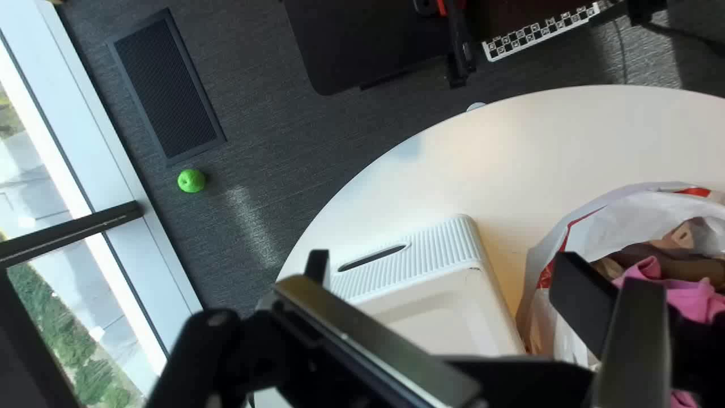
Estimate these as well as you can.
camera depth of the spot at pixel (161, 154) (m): 1.49
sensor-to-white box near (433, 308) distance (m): 0.45
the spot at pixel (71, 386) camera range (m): 0.98
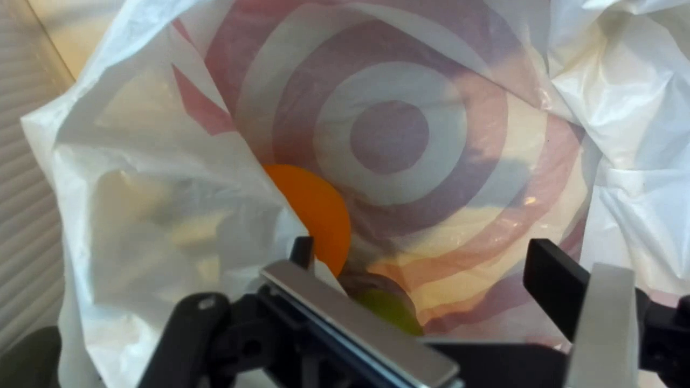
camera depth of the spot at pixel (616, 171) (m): 0.20
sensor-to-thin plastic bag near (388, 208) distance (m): 0.24
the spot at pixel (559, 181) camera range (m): 0.23
